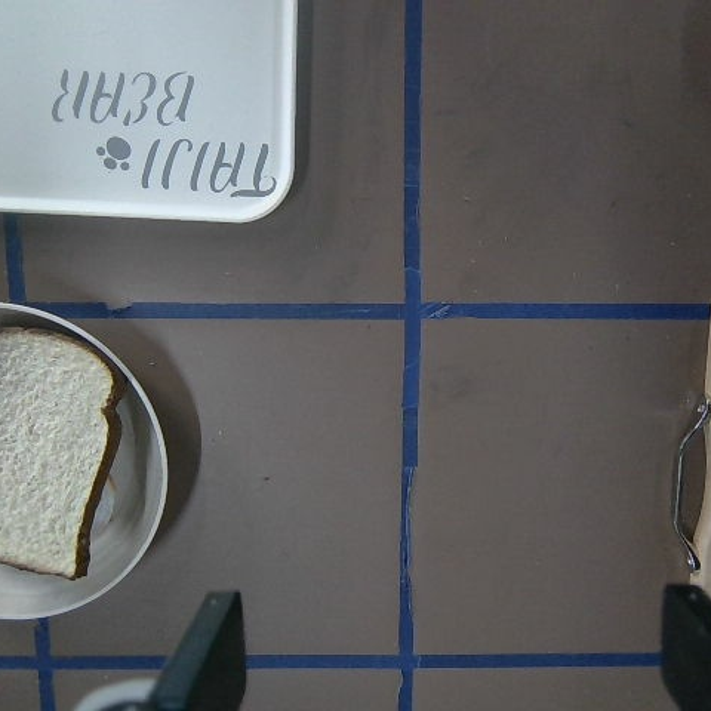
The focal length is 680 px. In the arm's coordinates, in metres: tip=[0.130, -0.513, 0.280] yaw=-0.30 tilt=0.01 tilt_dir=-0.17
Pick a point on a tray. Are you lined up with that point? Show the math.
Tray: at (89, 107)
Where the gripper would land: (413, 406)
Offset right in the image ≈ -0.191 m
Offset up in the image ≈ 0.186 m
Image right, in the arm's axes = (cos(yaw), sin(yaw)) = (cos(-0.30), sin(-0.30)) = (0.955, -0.296)
Image up, in the arm's axes = (-sin(yaw), cos(yaw)) = (0.296, 0.955)
Move = offset right * image right + offset up * image up = -0.191 * (0.955, -0.296) + 0.186 * (0.296, 0.955) = (-0.127, 0.234) m
New position = tip + move = (0.130, -0.513) + (-0.127, 0.234) = (0.003, -0.279) m
Length of the move = sqrt((-0.127)^2 + 0.234^2) = 0.266 m
Lined up (within 0.02 m)? 0.266 >= 0.02, so no
